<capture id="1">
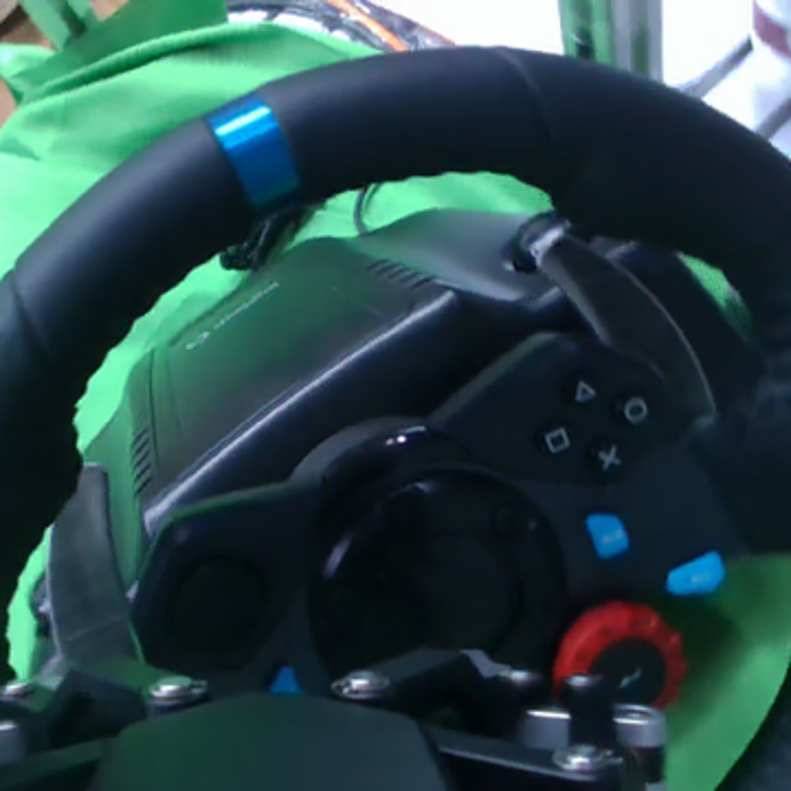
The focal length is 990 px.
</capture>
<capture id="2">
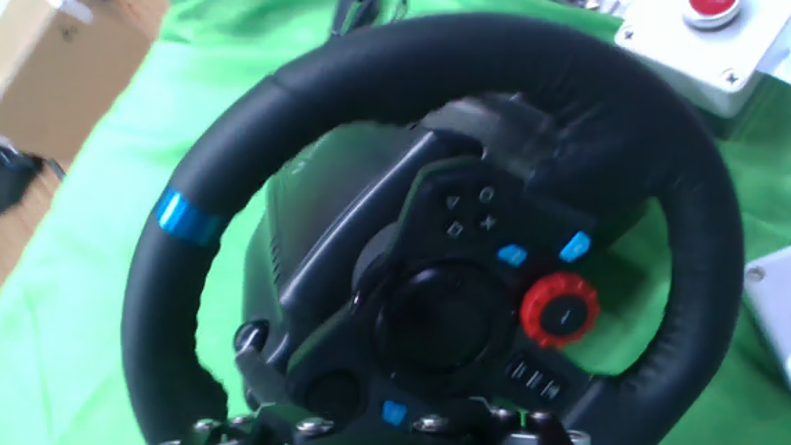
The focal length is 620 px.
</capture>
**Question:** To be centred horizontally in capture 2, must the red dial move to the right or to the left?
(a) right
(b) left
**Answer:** b

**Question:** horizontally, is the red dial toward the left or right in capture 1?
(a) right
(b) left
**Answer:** a

